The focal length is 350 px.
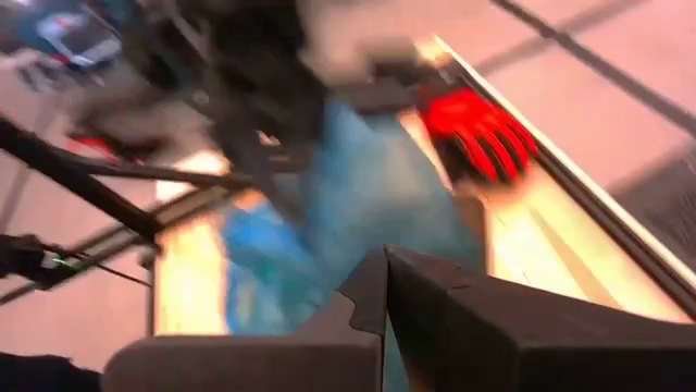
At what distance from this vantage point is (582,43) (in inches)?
67.66

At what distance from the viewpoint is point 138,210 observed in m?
0.729

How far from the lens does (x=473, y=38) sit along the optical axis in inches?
77.90

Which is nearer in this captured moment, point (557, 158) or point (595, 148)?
point (557, 158)

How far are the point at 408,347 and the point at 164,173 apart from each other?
69.0 cm

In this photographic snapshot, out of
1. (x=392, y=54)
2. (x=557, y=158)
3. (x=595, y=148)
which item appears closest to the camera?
(x=392, y=54)

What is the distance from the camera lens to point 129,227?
0.727 m

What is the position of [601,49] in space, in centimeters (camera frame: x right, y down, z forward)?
(120.6, -70.6, 166.2)

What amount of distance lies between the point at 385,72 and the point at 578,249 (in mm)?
434

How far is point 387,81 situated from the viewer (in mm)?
210

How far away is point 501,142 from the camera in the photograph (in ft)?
1.824

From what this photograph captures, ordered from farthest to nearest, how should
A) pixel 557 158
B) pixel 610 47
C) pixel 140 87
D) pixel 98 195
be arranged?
pixel 610 47, pixel 98 195, pixel 557 158, pixel 140 87

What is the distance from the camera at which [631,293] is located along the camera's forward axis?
1.441 feet

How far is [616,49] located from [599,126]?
0.495 metres

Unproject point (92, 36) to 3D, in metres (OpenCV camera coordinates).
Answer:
(-1.507, -0.949, 2.054)

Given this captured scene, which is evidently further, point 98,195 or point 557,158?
point 98,195

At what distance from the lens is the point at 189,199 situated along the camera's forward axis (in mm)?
776

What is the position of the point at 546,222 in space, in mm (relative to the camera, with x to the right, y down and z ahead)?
(294, 37, 521)

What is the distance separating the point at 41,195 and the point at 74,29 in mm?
1185

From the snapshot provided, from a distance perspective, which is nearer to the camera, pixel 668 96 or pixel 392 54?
pixel 392 54

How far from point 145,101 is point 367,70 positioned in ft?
0.391

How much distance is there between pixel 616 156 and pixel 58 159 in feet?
5.586

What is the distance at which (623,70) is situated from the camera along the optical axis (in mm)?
1559
